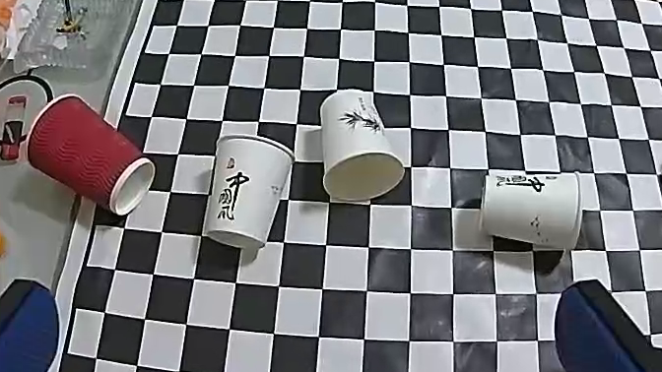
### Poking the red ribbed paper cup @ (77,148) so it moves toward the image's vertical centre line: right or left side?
Left

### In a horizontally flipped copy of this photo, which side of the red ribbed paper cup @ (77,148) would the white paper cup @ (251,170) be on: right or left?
Left

